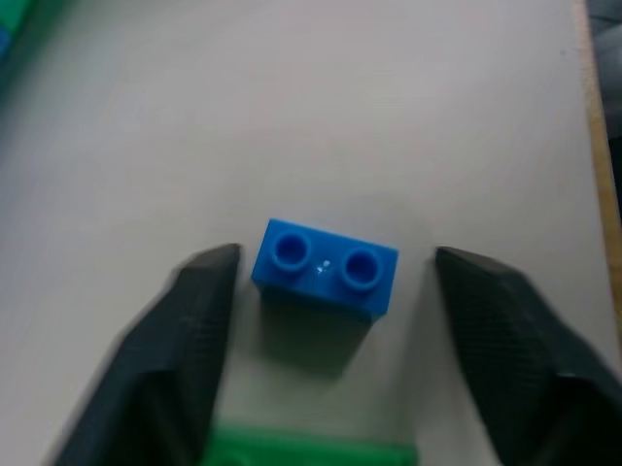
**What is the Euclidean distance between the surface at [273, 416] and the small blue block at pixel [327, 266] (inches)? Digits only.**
1.5

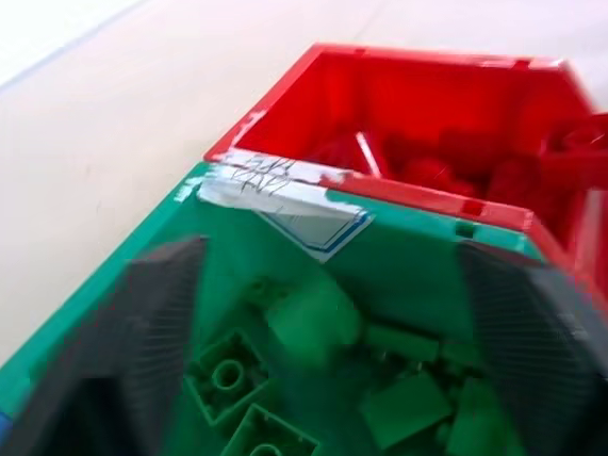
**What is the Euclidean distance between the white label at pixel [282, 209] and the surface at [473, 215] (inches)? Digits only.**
2.8

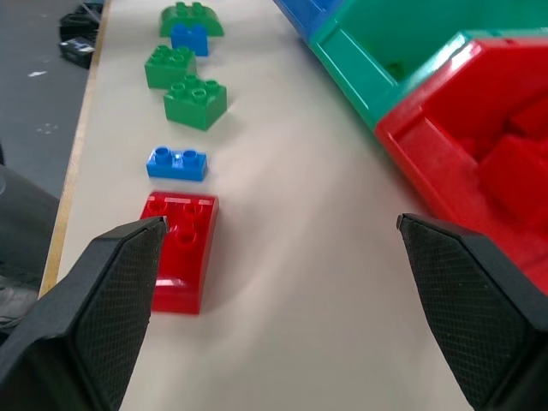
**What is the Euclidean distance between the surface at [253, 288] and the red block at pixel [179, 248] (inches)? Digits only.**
1.5

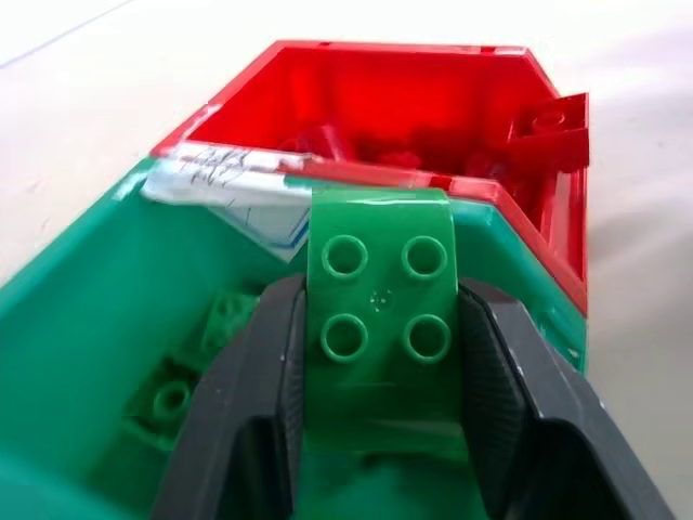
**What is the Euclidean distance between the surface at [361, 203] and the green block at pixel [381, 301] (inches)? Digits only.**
0.8

